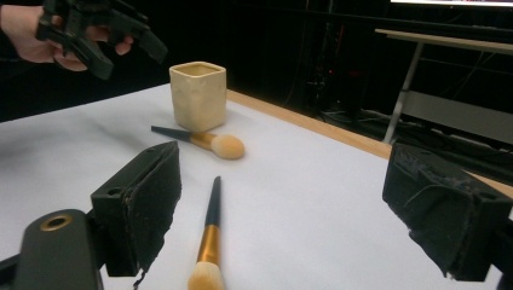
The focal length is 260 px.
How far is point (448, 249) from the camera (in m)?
0.07
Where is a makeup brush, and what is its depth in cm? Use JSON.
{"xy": [225, 145], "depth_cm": 40.9}
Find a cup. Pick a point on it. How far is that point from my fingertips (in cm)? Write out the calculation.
Where the fingertips would meet: pixel (276, 160), depth ≈ 11.2 cm
Cup: pixel (199, 105), depth ≈ 45.3 cm
Forward = object depth − fingertip depth = 45.3 − 11.2 = 34.1 cm
Right of the fingertips ≈ -10.7 cm
Down from the fingertips ≈ -7.4 cm
Straight-line distance = √(forward² + right² + down²) = √(34.1² + (-10.7)² + (-7.4)²) = 36.5 cm
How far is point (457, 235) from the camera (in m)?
0.07
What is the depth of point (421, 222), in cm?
7.8
